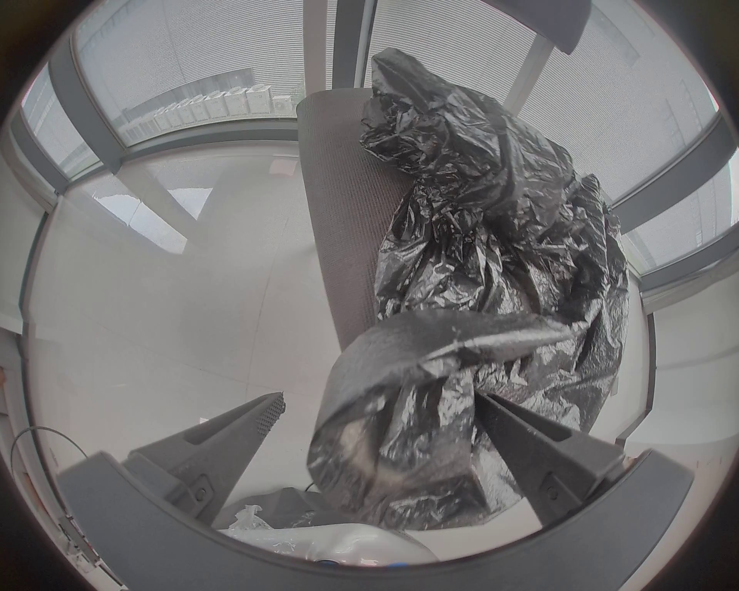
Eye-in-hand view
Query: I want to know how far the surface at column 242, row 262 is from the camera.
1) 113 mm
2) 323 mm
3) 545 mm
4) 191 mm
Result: 3
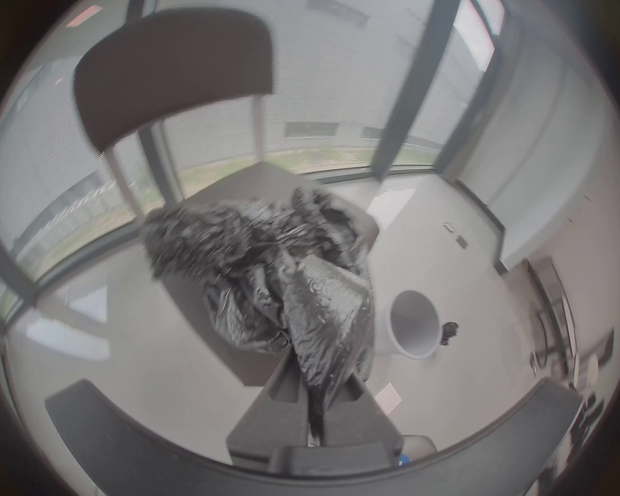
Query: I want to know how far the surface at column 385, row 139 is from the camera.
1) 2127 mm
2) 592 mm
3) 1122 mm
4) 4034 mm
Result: 3
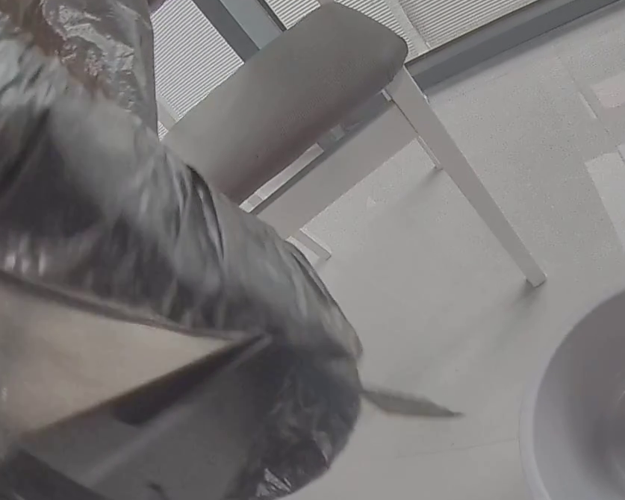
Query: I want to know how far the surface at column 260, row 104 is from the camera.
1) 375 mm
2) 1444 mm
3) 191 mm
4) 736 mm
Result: 1
